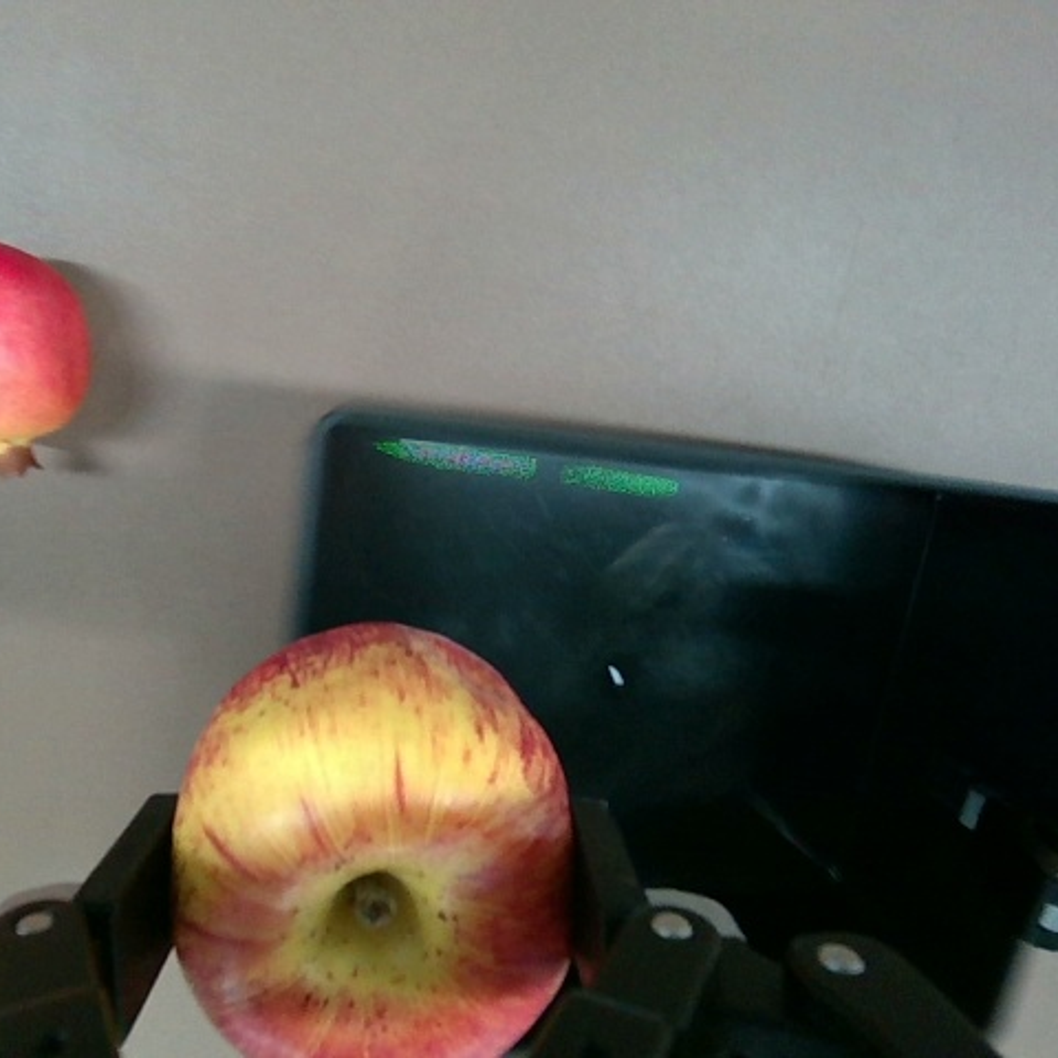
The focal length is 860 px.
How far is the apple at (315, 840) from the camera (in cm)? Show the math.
Actual size ≈ 6.2 cm
Edge pixels: (173, 840), (571, 840)
Size in the image = 571 - 173 = 398 px
Depth = focal length * actual size / size in the image = 860 * 6.2 / 398 = 13.4 cm
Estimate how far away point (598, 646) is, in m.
0.416
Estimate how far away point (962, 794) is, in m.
0.394
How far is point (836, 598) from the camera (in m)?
0.419
